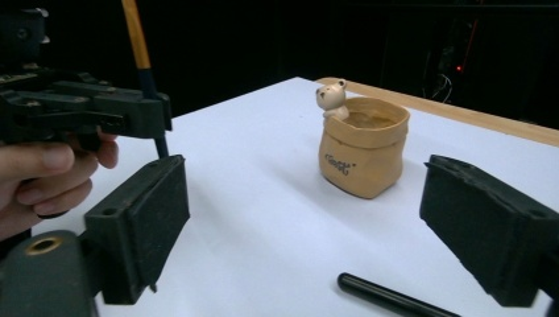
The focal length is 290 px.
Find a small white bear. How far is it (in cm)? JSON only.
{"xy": [331, 93], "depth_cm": 26.1}
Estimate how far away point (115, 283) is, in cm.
6.5
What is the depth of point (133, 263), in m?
0.07
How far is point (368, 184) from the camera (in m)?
0.27
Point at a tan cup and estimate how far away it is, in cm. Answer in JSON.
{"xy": [364, 140], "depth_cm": 24.7}
